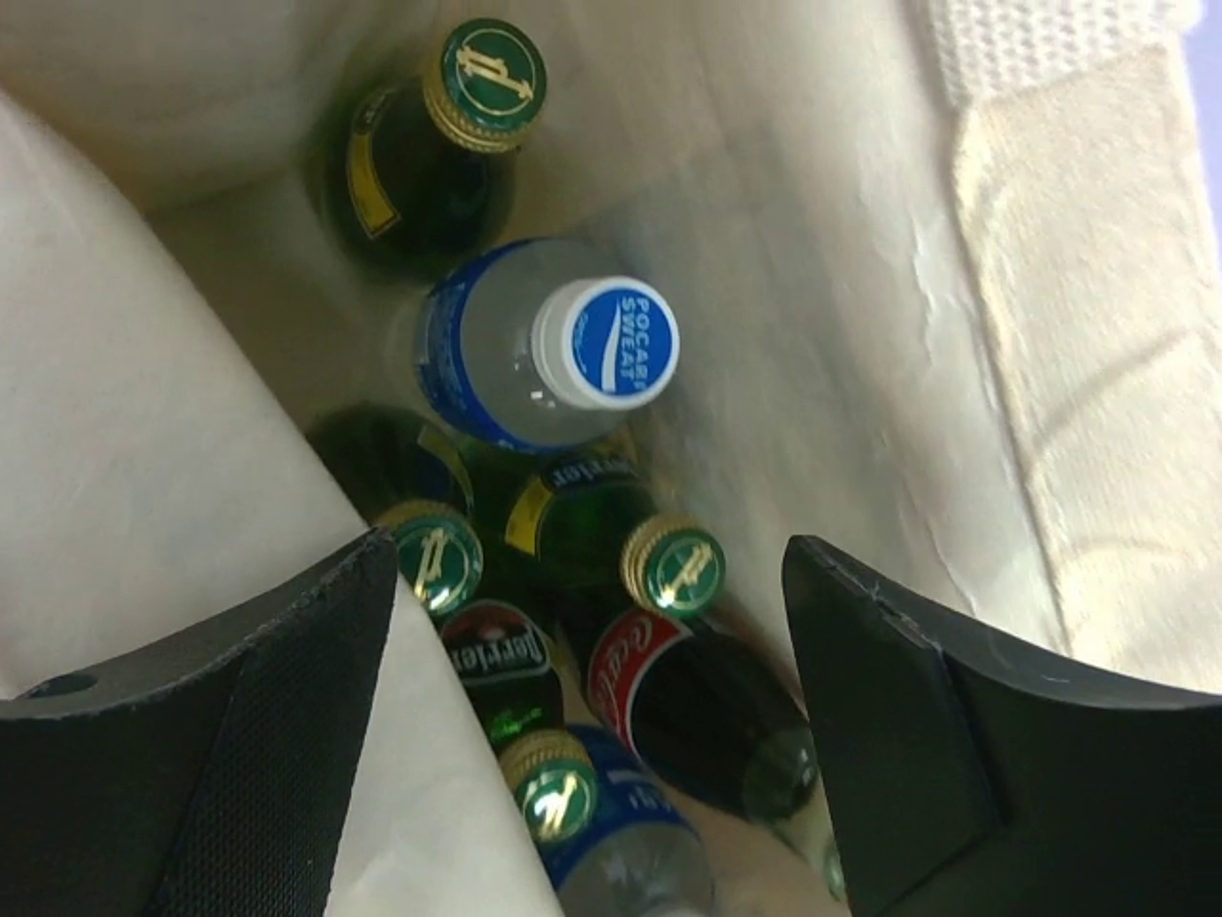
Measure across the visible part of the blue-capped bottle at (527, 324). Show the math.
Actual size ≈ 6.1 cm
Edge pixels: (477, 257), (608, 432)
Size in pixels = √((608 - 477)² + (432 - 257)²) = 219 px
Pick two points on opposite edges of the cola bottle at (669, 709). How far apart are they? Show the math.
Actual size ≈ 5.1 cm
Edge pixels: (633, 749), (735, 638)
Size in pixels = √((735 - 633)² + (749 - 638)²) = 151 px
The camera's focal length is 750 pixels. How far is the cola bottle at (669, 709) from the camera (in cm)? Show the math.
Depth = focal length · actual size / size in pixels = 750 · 5.1 / 151 = 25.3 cm
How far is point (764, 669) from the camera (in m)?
0.24
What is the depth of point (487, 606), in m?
0.27
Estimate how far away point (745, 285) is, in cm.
16.8
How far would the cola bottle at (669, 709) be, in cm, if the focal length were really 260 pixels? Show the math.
Depth = focal length · actual size / size in pixels = 260 · 5.1 / 151 = 8.8 cm
